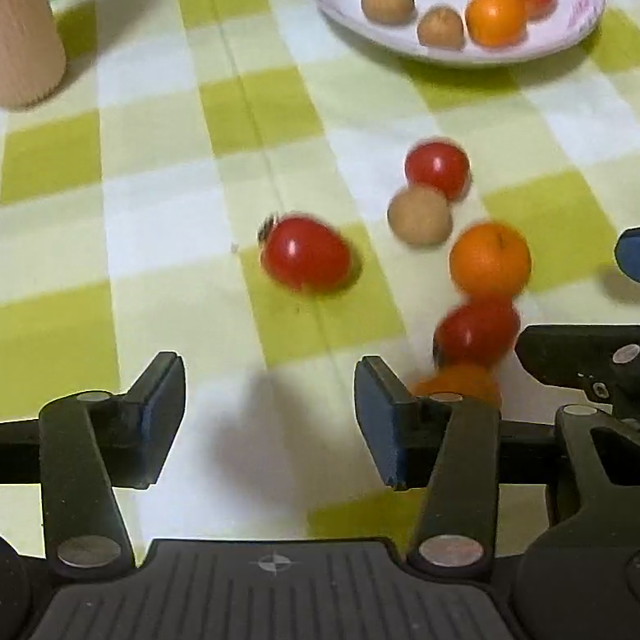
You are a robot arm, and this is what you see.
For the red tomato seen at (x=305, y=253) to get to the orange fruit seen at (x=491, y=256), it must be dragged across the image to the right.
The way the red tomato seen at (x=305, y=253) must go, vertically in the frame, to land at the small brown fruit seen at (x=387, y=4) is up.
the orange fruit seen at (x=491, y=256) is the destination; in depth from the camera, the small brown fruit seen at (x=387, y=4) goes closer
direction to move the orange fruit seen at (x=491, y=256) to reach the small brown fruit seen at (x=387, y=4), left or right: left
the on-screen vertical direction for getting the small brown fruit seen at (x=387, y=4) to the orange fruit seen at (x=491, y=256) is down
